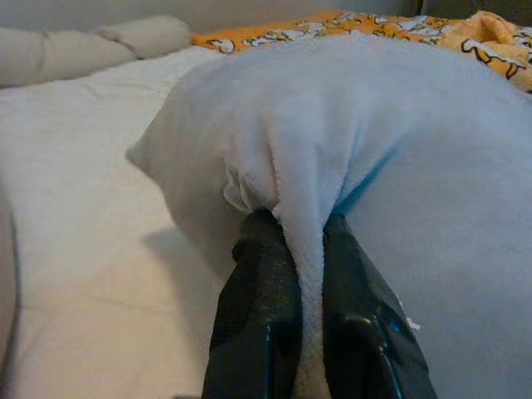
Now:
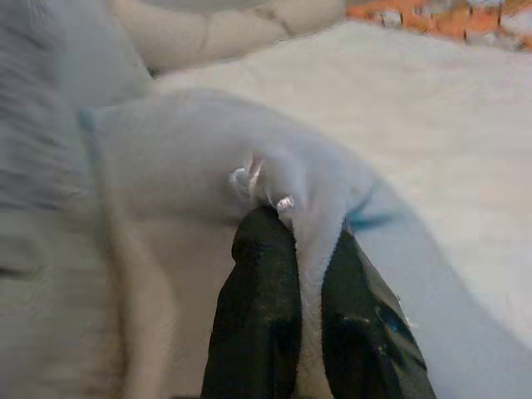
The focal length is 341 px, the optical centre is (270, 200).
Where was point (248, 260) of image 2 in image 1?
on the gripper
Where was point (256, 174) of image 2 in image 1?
moved
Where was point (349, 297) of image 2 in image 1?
on the gripper
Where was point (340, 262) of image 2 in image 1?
on the gripper
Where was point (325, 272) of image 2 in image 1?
on the gripper
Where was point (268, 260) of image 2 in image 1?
on the gripper
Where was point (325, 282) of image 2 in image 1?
on the gripper
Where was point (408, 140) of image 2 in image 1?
hidden
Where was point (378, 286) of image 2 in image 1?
on the gripper
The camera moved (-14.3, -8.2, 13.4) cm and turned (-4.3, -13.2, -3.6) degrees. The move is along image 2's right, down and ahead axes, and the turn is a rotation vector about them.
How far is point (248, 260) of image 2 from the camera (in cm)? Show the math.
In image 1: it moves with the camera, so can't triangulate
Depth ≈ 6.8 cm
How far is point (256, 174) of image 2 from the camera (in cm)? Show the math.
In image 1: it moved, so can't triangulate
Depth ≈ 9.2 cm
